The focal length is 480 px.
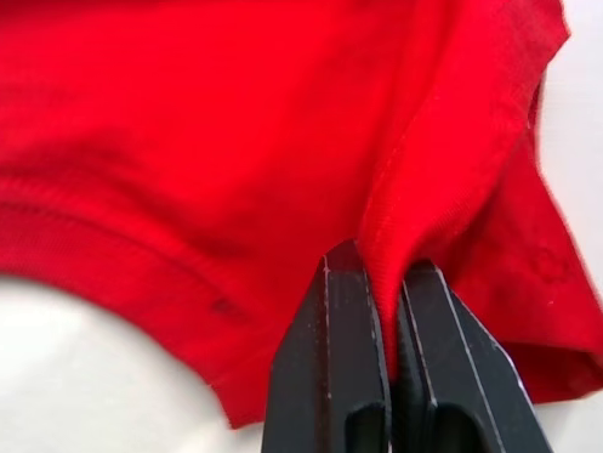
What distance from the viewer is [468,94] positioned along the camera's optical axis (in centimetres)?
9.7

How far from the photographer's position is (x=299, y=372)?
2.44 inches

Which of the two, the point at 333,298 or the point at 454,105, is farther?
the point at 454,105

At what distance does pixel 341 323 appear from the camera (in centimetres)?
6.6

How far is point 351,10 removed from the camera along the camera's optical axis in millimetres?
143

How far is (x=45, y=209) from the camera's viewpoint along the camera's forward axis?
110 millimetres

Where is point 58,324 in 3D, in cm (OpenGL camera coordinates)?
(-5.5, -2.2, -11.0)

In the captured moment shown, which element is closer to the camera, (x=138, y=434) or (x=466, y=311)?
(x=466, y=311)

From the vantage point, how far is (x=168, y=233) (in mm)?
112

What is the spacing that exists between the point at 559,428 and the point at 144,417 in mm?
101

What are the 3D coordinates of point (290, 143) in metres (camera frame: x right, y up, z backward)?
(-0.003, 0.021, -0.123)

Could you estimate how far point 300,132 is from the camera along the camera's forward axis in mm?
125

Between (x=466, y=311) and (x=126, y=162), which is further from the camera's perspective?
(x=126, y=162)

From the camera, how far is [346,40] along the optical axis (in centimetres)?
14.0

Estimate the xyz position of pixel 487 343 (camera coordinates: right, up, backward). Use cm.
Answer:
(2.5, -1.6, -6.4)

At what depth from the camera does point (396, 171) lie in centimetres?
8.5

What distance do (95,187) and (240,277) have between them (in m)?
0.040

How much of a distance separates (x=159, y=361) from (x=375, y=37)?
0.107 meters

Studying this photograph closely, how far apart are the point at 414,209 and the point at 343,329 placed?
25 mm

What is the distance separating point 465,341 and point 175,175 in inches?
3.10

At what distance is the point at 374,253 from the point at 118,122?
0.077 m
